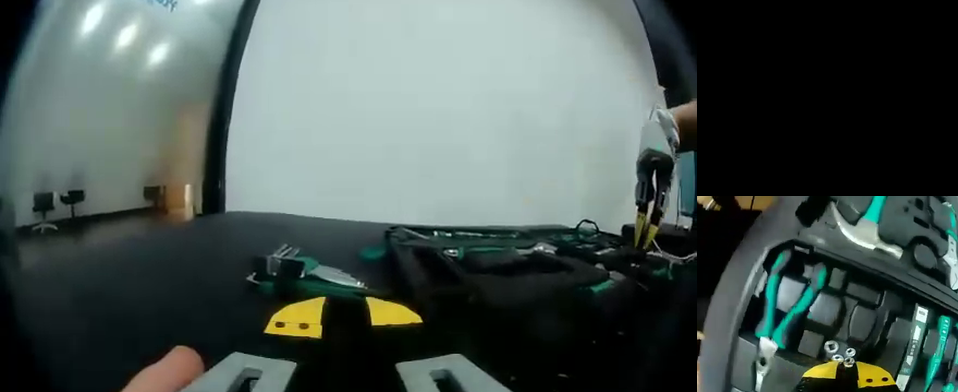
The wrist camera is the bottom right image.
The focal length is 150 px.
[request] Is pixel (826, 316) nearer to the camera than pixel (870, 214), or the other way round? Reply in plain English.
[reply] Pixel (826, 316) is closer.
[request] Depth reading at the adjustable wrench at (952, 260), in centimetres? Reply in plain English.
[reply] The camera is 15.8 cm from the adjustable wrench at (952, 260).
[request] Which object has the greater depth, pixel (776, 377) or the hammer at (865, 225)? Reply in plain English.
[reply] The hammer at (865, 225) is further.
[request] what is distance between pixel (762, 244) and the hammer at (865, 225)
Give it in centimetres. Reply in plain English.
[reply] The distance is about 14.1 cm.
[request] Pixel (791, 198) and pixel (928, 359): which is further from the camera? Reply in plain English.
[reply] My answer is pixel (791, 198).
